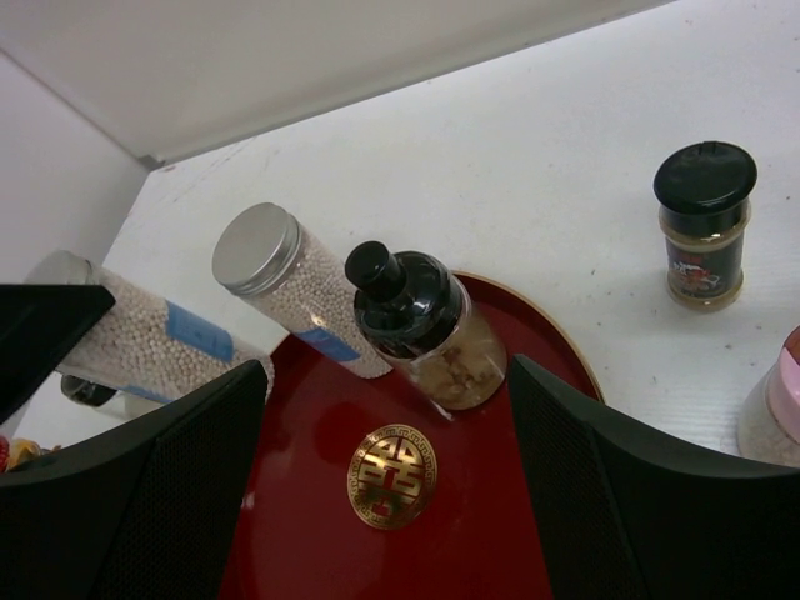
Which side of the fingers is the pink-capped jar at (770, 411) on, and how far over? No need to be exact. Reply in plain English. The side offset from the fingertips to the pink-capped jar at (770, 411) works out to 15 cm to the right.
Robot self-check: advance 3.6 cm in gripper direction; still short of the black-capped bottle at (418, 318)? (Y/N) Y
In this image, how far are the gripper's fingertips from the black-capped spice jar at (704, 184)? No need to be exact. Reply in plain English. Measured from the fingertips, the black-capped spice jar at (704, 184) is 18 cm away.
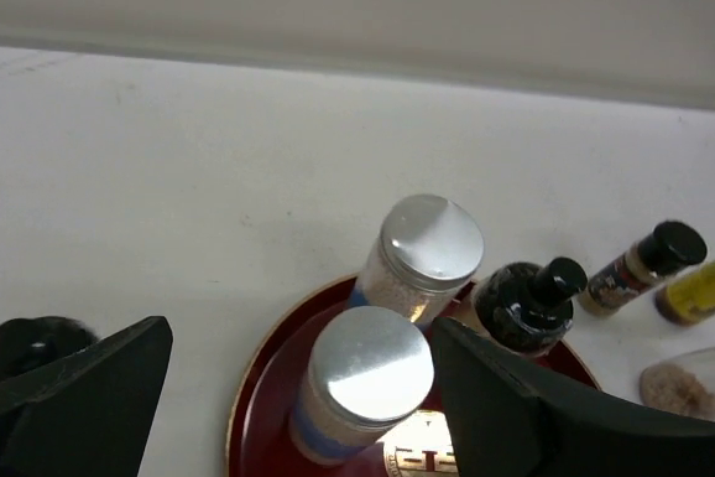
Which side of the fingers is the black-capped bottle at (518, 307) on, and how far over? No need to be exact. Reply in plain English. The side offset from the fingertips to the black-capped bottle at (518, 307) works out to 13 cm to the right.
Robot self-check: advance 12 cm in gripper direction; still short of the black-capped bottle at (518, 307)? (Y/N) N
